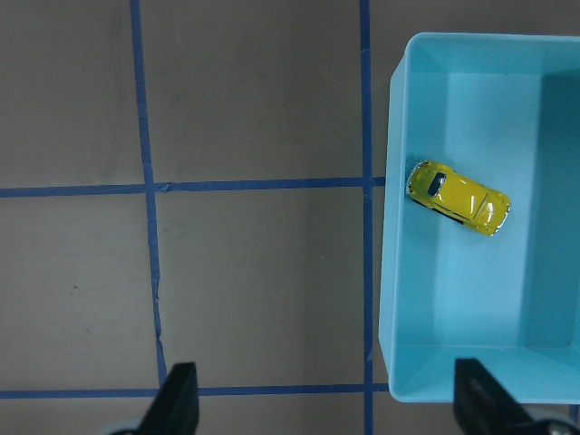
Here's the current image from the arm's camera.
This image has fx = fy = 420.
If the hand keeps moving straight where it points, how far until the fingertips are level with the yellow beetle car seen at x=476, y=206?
approximately 26.9 cm
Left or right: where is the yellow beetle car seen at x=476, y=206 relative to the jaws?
right
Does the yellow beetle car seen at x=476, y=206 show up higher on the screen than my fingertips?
yes
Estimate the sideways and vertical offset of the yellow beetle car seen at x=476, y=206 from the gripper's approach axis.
17.4 cm to the right, then 4.5 cm up
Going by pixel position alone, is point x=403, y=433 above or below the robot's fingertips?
below
